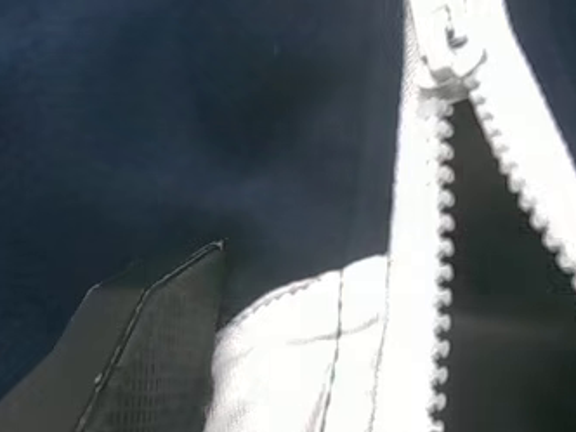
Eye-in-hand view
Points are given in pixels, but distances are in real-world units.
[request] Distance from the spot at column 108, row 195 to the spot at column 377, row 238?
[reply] 4.1 cm
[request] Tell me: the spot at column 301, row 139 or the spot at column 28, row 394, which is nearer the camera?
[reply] the spot at column 28, row 394
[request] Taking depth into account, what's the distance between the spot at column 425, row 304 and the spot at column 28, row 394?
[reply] 4.8 cm
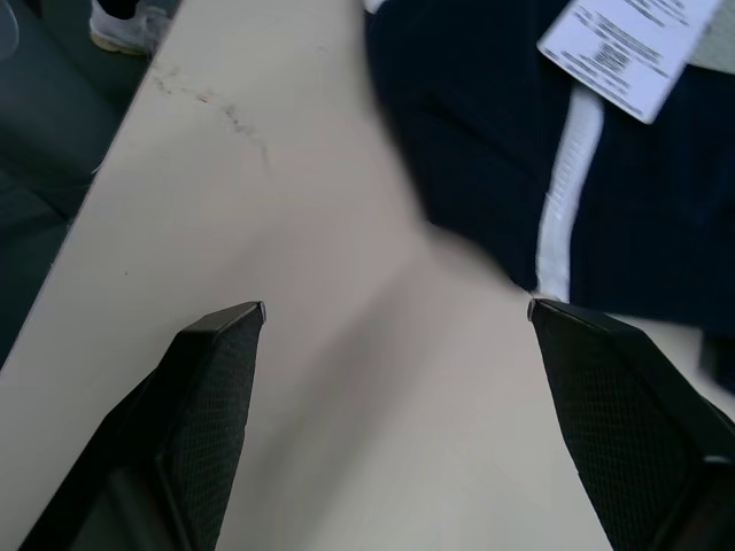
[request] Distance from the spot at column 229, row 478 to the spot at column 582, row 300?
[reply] 15.1 cm
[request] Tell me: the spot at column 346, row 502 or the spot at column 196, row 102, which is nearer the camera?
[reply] the spot at column 346, row 502
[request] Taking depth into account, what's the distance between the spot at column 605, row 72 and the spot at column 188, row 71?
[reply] 17.1 cm
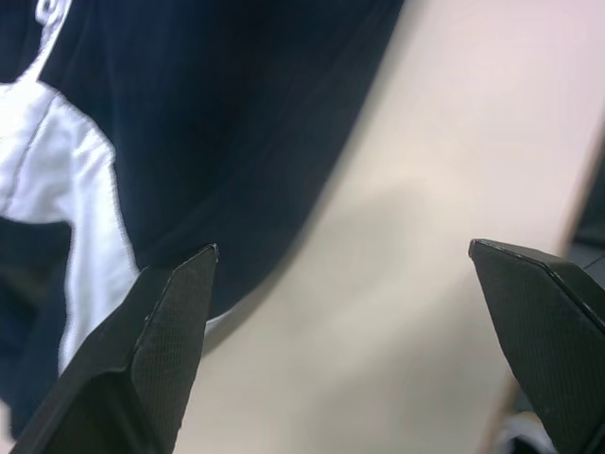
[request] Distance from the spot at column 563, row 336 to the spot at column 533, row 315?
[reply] 0.9 cm
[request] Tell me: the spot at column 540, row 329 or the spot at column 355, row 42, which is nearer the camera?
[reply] the spot at column 540, row 329
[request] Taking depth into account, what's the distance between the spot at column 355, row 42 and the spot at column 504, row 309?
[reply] 9.6 cm
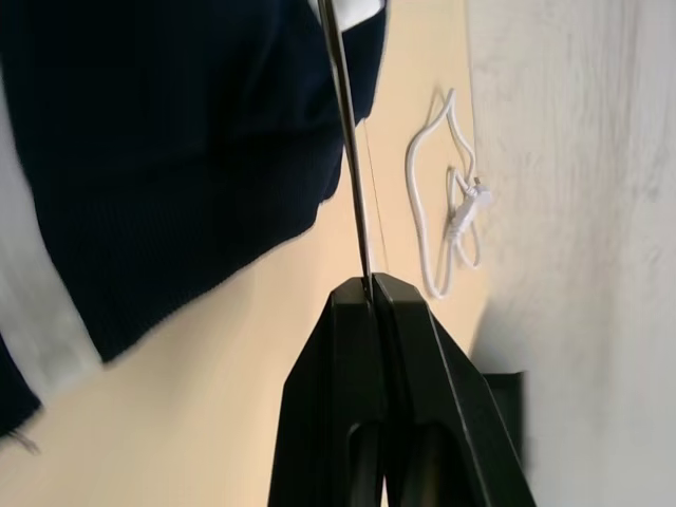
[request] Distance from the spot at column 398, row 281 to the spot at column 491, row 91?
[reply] 59.1 cm
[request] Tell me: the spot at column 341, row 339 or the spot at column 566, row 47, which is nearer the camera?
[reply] the spot at column 341, row 339
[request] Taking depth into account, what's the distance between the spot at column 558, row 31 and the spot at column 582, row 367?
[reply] 55.2 cm
